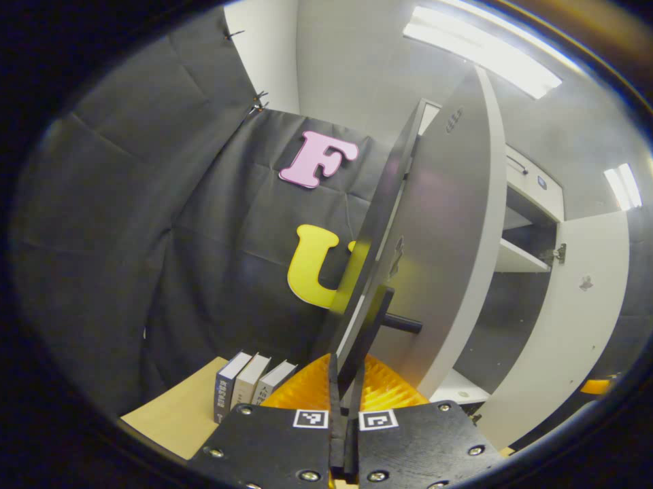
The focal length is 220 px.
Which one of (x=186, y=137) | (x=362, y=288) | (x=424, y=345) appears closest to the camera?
(x=424, y=345)

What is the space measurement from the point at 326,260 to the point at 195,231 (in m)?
0.533

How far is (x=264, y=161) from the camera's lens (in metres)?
0.789

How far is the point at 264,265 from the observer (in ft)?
2.394

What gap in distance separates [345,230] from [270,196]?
31.1 cm

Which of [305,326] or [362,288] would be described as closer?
[362,288]

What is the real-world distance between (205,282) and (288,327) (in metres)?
0.368

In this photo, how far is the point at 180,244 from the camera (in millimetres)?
742

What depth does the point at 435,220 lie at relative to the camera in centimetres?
16.4

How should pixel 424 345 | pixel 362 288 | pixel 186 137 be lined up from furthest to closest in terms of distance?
pixel 186 137 > pixel 362 288 > pixel 424 345

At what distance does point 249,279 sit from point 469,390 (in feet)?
2.437

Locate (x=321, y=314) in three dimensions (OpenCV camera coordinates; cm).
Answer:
(-2.0, 26.9, 69.8)

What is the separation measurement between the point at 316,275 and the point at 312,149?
1.852 ft

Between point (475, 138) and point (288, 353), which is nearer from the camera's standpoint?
point (475, 138)

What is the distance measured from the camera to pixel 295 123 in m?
0.816

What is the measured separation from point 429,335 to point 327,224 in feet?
2.176

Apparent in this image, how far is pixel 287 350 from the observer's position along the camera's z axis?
69.0 cm

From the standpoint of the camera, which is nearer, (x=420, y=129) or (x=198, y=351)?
(x=420, y=129)

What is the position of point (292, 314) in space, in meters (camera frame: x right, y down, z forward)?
(-0.121, 0.273, 0.705)

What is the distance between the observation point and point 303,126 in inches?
32.06

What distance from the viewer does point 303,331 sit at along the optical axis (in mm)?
696

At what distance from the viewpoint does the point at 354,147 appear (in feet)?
2.668

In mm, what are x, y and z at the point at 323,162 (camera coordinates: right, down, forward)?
(-17, -368, 804)
